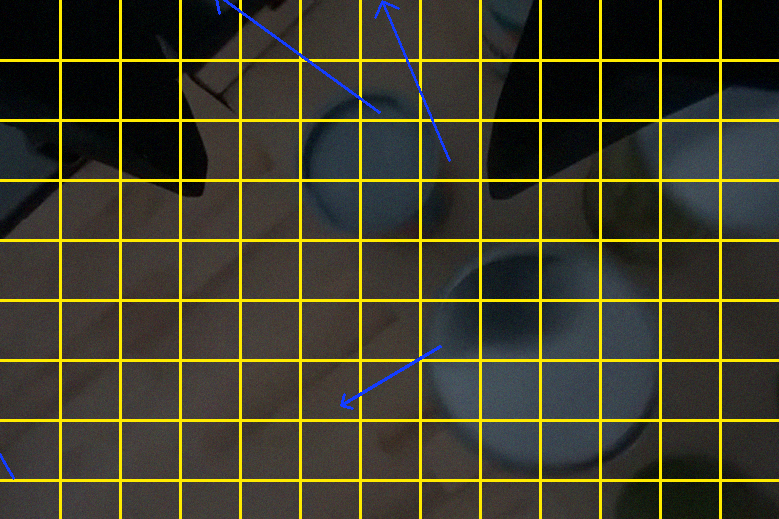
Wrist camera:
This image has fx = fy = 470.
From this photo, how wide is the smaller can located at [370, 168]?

about 2.4 inches

